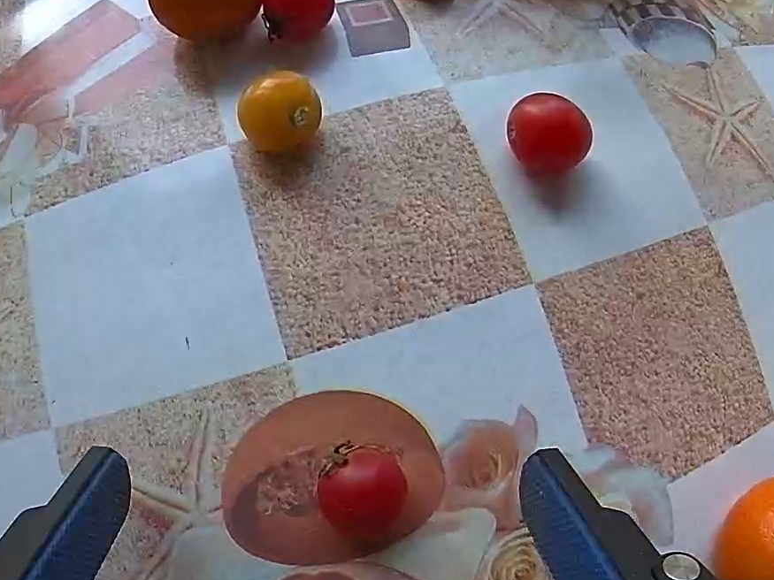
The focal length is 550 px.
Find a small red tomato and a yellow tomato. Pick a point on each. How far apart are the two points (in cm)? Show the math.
Small red tomato: at (301, 4), depth ≈ 14.2 cm
Yellow tomato: at (281, 112), depth ≈ 13.2 cm
Offset in the image plane ≈ 3.9 cm
Depth offset = 14.2 − 13.2 = 1.0 cm
Distance = √(offset in the image plane² + depth offset²) = √(3.9² + 1.0²) = 4.0 cm
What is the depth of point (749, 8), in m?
0.160
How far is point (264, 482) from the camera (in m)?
0.125
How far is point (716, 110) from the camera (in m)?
0.147
